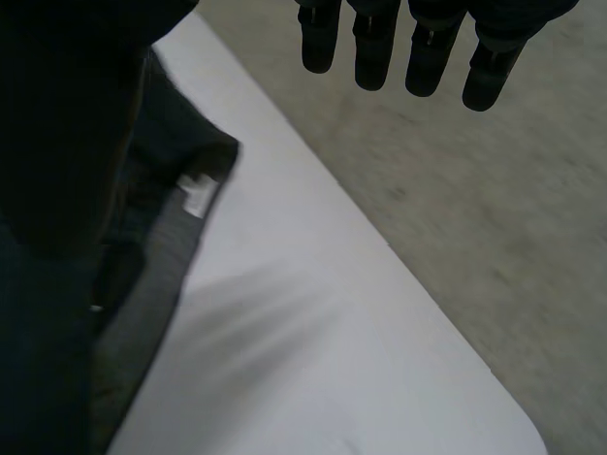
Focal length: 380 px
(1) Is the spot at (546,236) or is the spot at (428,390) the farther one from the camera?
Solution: spot at (546,236)
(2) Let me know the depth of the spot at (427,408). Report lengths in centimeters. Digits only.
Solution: 42.5
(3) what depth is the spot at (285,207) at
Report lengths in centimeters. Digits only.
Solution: 51.2
